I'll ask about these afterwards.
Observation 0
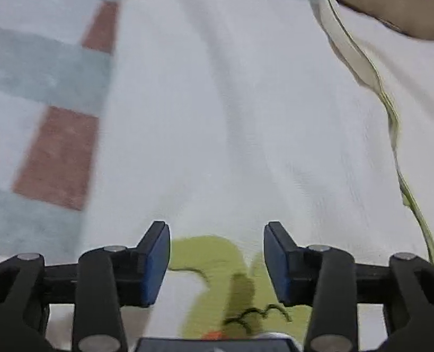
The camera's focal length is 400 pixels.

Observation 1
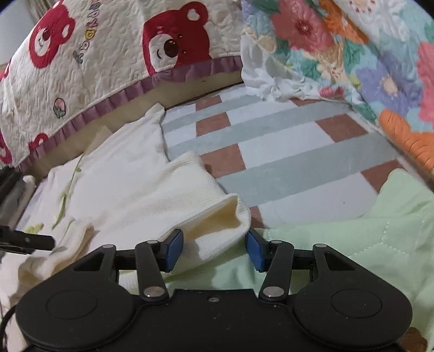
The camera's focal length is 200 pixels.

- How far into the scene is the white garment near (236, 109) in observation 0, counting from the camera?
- Depth: 30.5cm.
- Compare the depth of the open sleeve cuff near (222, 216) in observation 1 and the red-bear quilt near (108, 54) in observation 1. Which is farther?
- The red-bear quilt is further away.
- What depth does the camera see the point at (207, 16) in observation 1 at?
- The camera is 38.5cm from the point at (207, 16) in observation 1.
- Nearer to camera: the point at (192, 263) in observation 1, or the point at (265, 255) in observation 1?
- The point at (265, 255) in observation 1 is the nearer one.
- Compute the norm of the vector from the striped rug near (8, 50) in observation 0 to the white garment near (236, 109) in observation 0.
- approx 18.5cm
